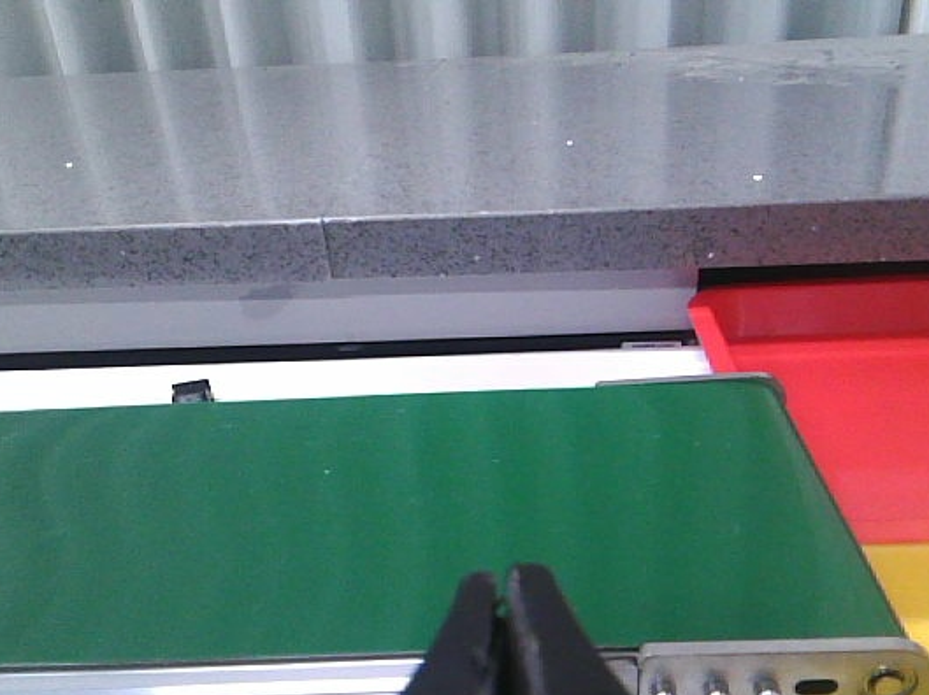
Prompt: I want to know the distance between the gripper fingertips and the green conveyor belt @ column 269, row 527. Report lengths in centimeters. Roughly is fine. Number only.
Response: 20

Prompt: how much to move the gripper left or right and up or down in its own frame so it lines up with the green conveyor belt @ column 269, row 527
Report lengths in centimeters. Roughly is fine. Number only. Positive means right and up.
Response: [-8, -7]

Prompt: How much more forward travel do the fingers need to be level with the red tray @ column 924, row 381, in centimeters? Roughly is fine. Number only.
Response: 36

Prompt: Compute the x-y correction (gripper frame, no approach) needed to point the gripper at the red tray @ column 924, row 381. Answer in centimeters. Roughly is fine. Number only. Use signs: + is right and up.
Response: [+23, -9]

